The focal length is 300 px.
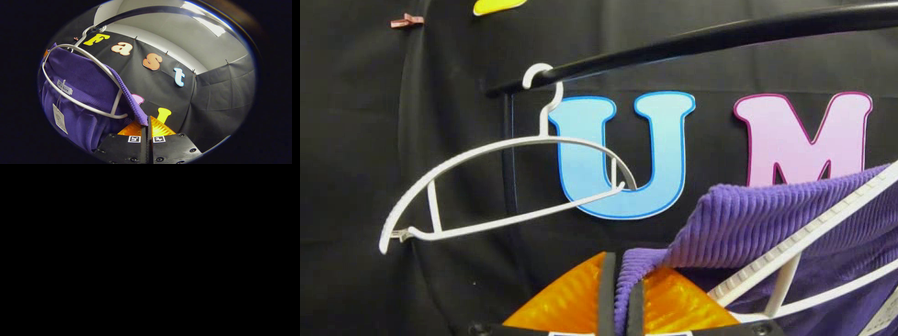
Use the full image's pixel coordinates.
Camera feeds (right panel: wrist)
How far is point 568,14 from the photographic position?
2.012ft

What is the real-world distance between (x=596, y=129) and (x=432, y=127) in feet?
1.73

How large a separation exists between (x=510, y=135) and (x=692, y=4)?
50.4 centimetres

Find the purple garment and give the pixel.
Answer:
(770,217)

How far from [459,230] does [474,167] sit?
540 mm

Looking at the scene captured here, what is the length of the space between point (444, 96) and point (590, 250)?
2.076ft

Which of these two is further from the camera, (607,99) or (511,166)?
(607,99)

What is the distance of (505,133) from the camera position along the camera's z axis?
1.410 feet

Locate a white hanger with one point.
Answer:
(865, 212)

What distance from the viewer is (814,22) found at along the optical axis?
0.360 feet

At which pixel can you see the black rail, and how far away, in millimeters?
(770, 28), 130 millimeters

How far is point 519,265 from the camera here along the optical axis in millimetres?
784

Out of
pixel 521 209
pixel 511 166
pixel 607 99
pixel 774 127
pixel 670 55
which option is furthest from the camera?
pixel 521 209

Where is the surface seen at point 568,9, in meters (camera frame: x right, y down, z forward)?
(-0.081, -0.429, 0.611)

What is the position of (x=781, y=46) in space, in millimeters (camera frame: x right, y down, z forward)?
(390, -279, 484)

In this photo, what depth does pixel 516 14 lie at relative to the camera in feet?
2.13

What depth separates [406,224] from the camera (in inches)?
31.80

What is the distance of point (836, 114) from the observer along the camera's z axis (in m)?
0.46

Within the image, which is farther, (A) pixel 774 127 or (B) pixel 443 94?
(B) pixel 443 94

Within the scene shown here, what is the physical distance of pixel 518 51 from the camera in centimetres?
66.6
